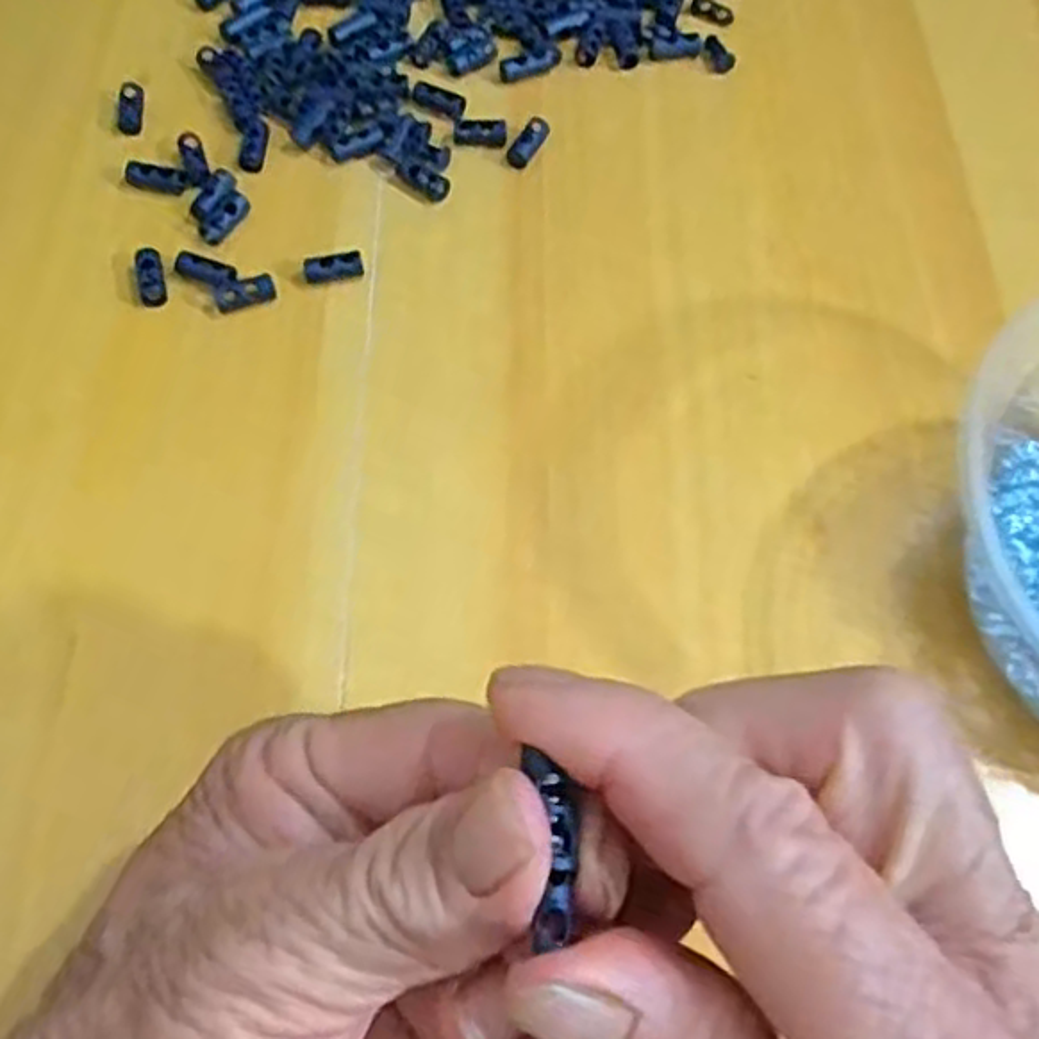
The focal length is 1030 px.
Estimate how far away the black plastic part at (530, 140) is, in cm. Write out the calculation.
Edges: (545, 120), (510, 166)
Actual size: about 2.0 cm
Size in pixels = sqrt((545 - 510)^2 + (166 - 120)^2) = 58 px
Depth = focal length * actual size / size in pixels = 1030 * 2.0 / 58 = 35.5 cm
